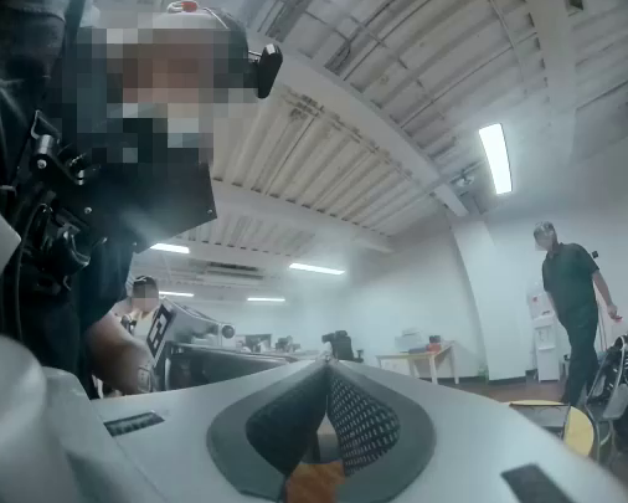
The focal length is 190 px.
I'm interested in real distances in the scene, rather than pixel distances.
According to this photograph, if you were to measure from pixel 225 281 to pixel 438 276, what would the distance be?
249.72 inches

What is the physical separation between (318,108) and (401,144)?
43.91 inches

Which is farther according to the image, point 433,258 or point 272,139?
point 433,258

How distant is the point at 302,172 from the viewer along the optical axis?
9.716 ft

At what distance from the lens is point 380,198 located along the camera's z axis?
11.908ft

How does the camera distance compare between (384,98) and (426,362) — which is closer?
(384,98)

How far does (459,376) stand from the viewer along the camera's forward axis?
2.897m

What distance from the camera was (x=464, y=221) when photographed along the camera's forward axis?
341.8 cm

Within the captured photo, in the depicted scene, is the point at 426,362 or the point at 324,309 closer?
the point at 426,362

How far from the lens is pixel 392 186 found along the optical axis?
335.2cm

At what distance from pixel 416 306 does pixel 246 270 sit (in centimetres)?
549.5

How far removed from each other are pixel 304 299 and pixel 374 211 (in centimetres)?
518.2

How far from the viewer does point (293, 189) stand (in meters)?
3.304

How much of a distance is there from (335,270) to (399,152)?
3.390 m

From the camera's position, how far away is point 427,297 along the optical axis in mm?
4023

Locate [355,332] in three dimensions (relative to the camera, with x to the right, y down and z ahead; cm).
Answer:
(133.2, 261.0, 561.1)

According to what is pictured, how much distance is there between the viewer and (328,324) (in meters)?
6.686

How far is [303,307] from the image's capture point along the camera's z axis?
7.830 m

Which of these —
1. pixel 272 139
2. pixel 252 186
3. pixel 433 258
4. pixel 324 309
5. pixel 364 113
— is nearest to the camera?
pixel 364 113

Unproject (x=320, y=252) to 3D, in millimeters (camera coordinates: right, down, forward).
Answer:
(208, 37, 5767)

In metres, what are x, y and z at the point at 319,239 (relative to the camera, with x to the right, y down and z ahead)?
(0.145, -0.333, 4.971)

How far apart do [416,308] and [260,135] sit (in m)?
4.877

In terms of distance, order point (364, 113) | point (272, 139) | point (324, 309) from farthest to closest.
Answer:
point (324, 309) > point (272, 139) > point (364, 113)
